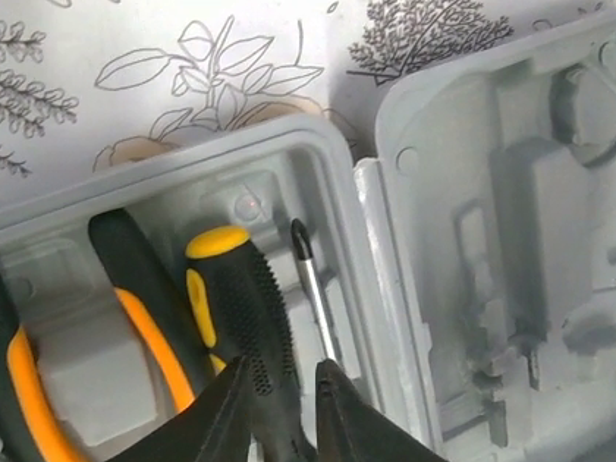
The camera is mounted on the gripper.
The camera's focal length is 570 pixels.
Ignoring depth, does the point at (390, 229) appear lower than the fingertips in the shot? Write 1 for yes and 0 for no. 0
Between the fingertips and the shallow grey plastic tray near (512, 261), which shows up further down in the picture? the fingertips
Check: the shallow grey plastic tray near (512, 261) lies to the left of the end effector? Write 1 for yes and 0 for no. 0
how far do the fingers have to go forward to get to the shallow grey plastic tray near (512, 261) 2.6 in
